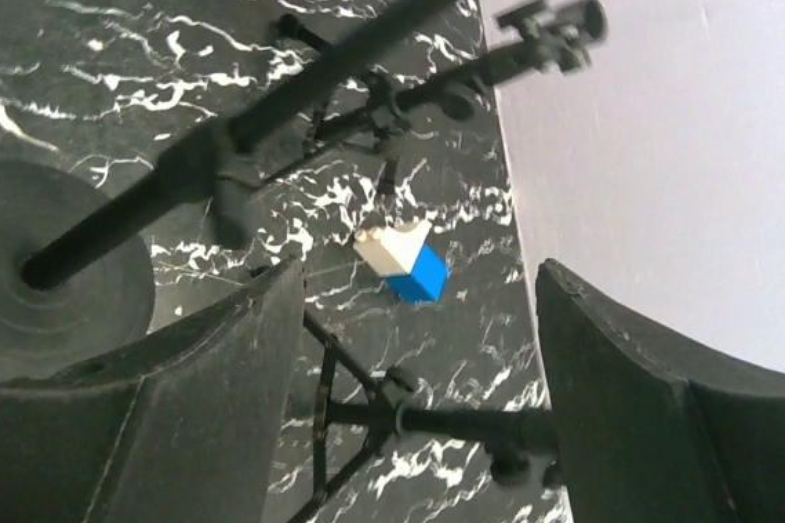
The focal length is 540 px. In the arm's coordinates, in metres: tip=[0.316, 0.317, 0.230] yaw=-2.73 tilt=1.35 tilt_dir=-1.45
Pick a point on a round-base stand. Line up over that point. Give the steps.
Round-base stand: at (39, 333)
Spot straight below the gripper: (106, 324)
Error right in the picture ≈ -0.029 m
Error up in the picture ≈ -0.007 m
Picture right, in the arm's axes = (cos(yaw), sin(yaw)) = (cos(-2.73), sin(-2.73)) = (-0.916, -0.400)
Picture up, in the arm's axes = (-sin(yaw), cos(yaw)) = (0.400, -0.916)
Move = error right × picture right + error up × picture up = -0.029 × (-0.916, -0.400) + (-0.007) × (0.400, -0.916) = (0.024, 0.018) m
Target = tip + move = (0.316, 0.317) + (0.024, 0.018) = (0.340, 0.335) m
Distance to move = √(0.024² + 0.018²) = 0.030 m
Lined up already (within 0.02 m)? 0.030 ≥ 0.02, so no
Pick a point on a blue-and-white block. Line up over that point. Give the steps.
Blue-and-white block: at (398, 253)
Spot straight below the gripper: (106, 324)
Error right in the picture ≈ 0.190 m
Error up in the picture ≈ 0.070 m
Picture right, in the arm's axes = (cos(yaw), sin(yaw)) = (cos(-2.73), sin(-2.73)) = (-0.916, -0.400)
Picture up, in the arm's axes = (-sin(yaw), cos(yaw)) = (0.400, -0.916)
Move = error right × picture right + error up × picture up = 0.190 × (-0.916, -0.400) + 0.070 × (0.400, -0.916) = (-0.146, -0.140) m
Target = tip + move = (0.316, 0.317) + (-0.146, -0.140) = (0.170, 0.177) m
Distance to move = √((-0.146)² + (-0.140)²) = 0.202 m
Lined up already (within 0.02 m)? 0.202 ≥ 0.02, so no
